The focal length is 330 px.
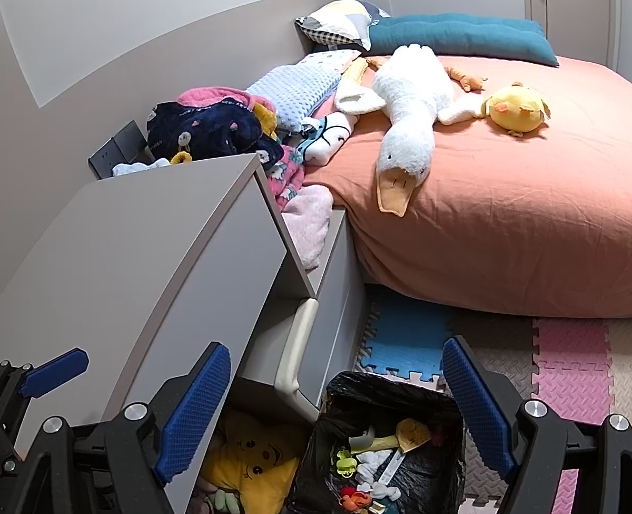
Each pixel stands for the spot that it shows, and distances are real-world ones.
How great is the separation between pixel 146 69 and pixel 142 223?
0.613 metres

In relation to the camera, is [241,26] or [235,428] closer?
[235,428]

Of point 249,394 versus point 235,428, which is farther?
point 235,428

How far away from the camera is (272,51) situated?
1269 mm

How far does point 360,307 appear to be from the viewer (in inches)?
38.78

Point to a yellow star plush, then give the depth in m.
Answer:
[250,474], 0.687 m

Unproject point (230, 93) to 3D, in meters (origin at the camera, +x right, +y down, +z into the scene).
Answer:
(-0.215, -0.403, 0.708)

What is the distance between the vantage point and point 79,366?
170 millimetres

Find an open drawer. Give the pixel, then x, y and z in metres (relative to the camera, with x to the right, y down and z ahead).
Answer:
(298, 352), at (-0.033, 0.170, 0.557)

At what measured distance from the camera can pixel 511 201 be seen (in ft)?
2.138

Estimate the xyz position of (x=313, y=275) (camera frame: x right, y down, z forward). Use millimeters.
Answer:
(-6, 39, 662)

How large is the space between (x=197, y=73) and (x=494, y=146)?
0.930m

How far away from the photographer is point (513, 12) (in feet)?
5.669

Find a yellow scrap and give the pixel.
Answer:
(414, 430)

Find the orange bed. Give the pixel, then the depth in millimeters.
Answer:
(545,178), 642 millimeters

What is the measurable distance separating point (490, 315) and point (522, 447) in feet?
3.298

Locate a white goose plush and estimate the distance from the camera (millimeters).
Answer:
[408, 115], 780 millimeters

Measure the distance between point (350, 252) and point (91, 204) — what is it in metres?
0.623

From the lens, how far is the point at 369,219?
78.0 cm

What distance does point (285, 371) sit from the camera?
535 mm

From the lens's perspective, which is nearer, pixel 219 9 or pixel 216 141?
pixel 216 141

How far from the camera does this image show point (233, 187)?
14.47 inches
